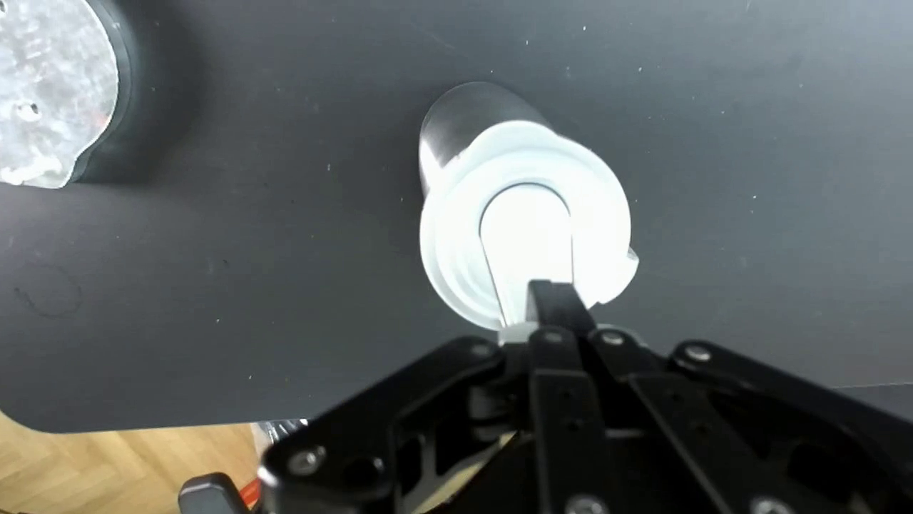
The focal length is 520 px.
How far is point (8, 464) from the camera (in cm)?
147.7
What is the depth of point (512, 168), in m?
0.201
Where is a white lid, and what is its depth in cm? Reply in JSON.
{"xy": [518, 154], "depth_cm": 19.9}
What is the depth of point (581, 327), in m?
0.138
